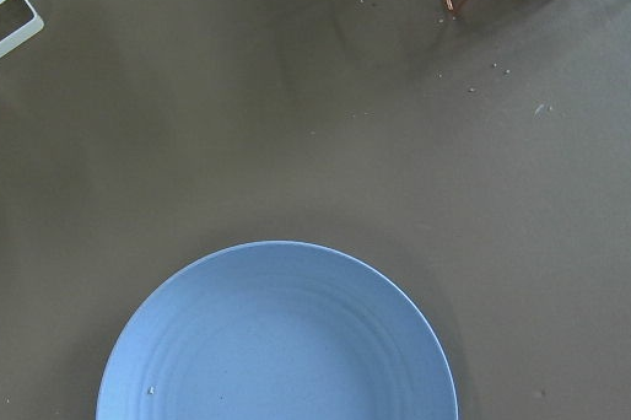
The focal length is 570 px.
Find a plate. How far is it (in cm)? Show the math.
Position in the image: (278, 380)
Endpoints: (103, 376), (451, 376)
Size in the image = 451 - 103 = 348 px
True size ≈ 21.8 cm
Distance = focal length · true size / size in the image = 570 · 21.8 / 348 = 35.7 cm
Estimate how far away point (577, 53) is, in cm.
41.2
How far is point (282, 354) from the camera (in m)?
0.38
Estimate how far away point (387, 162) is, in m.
0.40
